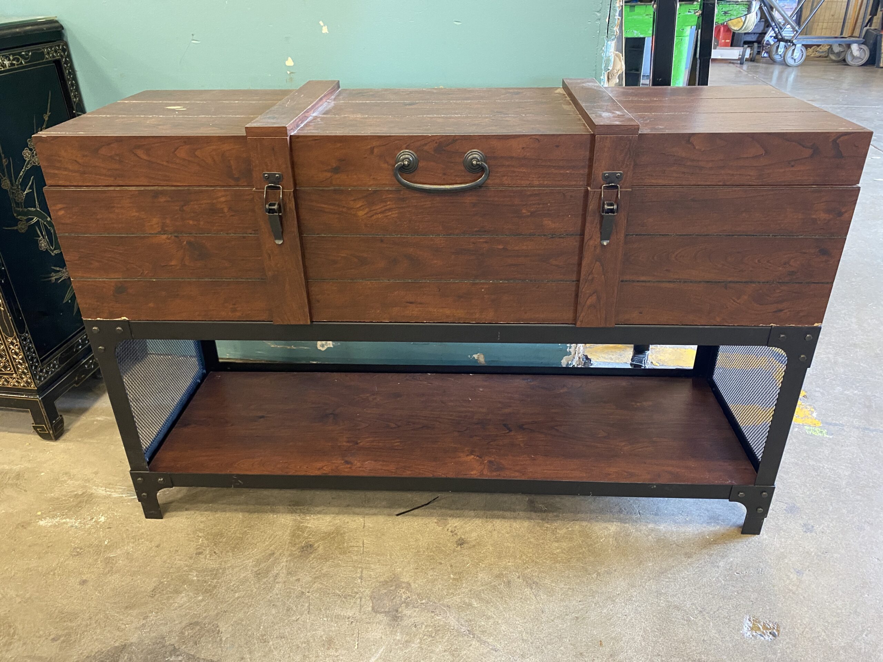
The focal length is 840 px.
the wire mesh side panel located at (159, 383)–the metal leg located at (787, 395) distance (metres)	1.2
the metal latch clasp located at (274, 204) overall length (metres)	0.1
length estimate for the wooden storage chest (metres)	1.2
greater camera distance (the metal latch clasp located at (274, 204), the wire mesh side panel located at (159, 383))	wire mesh side panel
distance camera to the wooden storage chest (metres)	1.3
